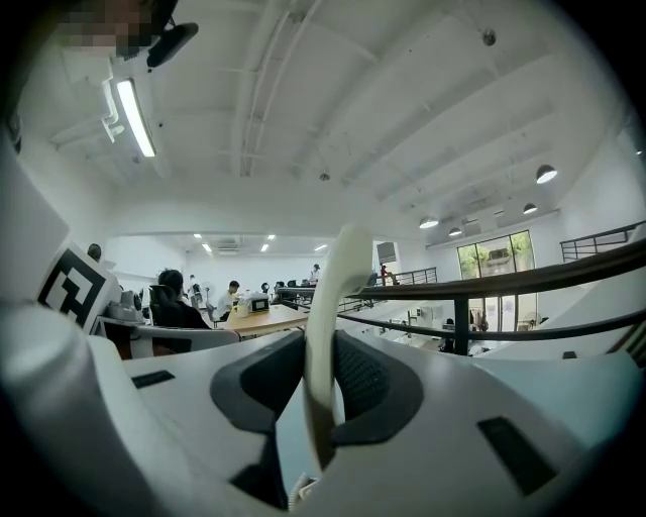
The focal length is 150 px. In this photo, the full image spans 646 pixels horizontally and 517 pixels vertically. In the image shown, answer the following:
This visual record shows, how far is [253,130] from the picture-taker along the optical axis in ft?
6.664

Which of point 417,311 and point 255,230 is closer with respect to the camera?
point 255,230

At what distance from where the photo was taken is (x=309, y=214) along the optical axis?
3.627 meters

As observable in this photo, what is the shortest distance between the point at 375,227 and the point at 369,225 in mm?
238

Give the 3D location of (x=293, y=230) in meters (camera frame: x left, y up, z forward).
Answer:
(0.690, 0.577, 3.420)

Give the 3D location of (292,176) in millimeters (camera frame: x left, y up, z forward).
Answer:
(774, 1984, 3498)

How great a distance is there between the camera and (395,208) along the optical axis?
4973 mm

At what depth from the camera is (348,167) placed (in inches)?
131.85

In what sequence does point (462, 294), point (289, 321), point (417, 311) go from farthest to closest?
point (417, 311), point (289, 321), point (462, 294)

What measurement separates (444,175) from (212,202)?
220.44 inches

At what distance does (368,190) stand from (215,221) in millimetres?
4087

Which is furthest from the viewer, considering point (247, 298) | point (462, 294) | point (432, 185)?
point (432, 185)

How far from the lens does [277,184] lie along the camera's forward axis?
332.5cm

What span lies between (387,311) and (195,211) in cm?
546.8

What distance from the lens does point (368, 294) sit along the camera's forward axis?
36.45 inches

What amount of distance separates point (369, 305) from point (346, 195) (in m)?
3.251

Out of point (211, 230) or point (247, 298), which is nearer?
point (247, 298)

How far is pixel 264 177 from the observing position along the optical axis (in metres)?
3.220

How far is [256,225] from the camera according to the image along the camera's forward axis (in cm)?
304.5

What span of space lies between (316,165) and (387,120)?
5.790 feet

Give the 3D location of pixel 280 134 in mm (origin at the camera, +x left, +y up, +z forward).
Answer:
(790, 2216, 2300)

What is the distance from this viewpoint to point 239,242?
17.599 ft

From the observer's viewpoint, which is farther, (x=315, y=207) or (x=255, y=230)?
(x=315, y=207)
